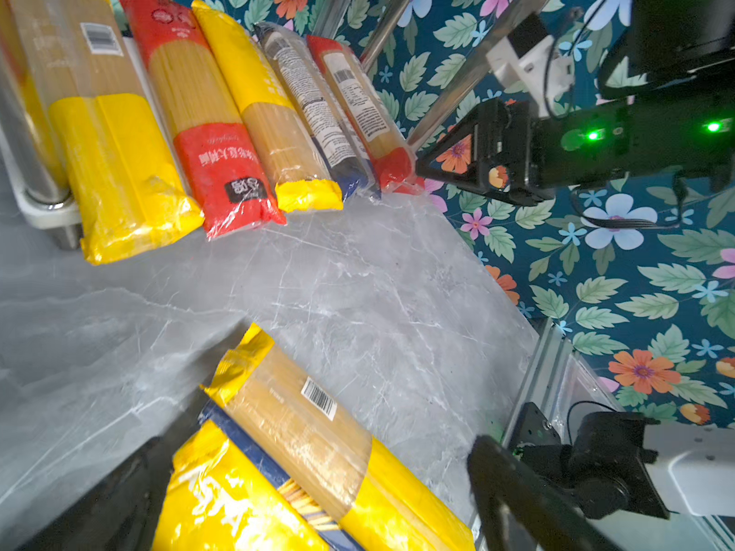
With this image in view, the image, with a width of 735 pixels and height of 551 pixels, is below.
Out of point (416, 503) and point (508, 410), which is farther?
point (508, 410)

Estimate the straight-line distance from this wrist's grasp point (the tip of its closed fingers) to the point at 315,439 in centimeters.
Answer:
18.7

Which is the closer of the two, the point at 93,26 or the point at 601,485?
the point at 93,26

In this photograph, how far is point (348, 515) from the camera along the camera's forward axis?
253 millimetres

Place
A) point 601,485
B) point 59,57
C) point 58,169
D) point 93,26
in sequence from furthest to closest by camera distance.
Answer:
point 601,485 → point 93,26 → point 59,57 → point 58,169

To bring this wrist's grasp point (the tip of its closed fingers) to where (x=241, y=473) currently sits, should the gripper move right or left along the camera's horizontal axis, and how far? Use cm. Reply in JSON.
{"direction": "left", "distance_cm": 8.7}

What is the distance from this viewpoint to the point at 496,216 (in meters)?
0.665

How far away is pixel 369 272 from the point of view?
46.0 centimetres

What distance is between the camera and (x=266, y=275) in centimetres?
35.8

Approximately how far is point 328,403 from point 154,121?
0.285 meters

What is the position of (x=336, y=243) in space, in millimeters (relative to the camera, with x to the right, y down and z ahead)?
(-48, -43, 446)

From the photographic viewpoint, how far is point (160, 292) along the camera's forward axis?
0.925ft

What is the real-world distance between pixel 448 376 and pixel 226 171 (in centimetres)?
38.2

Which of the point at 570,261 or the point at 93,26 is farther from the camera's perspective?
the point at 570,261

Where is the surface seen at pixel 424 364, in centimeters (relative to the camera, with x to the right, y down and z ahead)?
(7.5, 11.7, 44.4)

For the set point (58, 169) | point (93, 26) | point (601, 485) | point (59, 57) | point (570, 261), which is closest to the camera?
point (58, 169)

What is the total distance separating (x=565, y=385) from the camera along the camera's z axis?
23.98 inches

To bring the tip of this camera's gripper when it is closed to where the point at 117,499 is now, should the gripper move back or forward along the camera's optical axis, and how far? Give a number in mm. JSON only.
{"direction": "back", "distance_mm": 34}

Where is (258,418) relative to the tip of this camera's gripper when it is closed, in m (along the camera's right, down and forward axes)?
(-0.076, 0.059, 0.146)

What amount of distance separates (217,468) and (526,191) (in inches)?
13.14

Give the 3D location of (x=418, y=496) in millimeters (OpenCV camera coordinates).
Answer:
(46, 197, 301)

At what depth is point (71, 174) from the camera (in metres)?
0.199

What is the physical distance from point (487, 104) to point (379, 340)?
271 millimetres

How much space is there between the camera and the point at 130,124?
22.8 centimetres

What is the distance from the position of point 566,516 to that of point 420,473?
0.341 metres

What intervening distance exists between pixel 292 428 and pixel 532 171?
11.33 inches

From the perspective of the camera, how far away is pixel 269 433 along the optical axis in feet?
0.791
